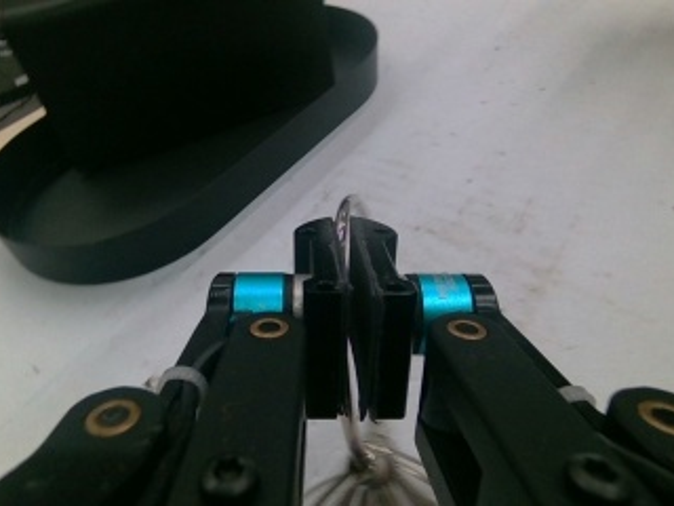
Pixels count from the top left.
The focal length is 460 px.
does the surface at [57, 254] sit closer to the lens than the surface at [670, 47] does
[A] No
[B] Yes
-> [B] Yes
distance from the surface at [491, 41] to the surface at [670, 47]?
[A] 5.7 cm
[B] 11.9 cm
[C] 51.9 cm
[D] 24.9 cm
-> [B] 11.9 cm
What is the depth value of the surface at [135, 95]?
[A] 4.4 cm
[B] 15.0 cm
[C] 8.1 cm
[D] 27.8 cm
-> [D] 27.8 cm
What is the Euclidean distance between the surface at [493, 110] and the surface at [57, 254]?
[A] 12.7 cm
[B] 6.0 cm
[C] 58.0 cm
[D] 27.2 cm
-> [D] 27.2 cm
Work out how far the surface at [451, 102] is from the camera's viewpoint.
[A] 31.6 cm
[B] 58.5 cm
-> [A] 31.6 cm
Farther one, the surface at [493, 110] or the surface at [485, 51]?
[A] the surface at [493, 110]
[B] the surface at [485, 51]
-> [B] the surface at [485, 51]
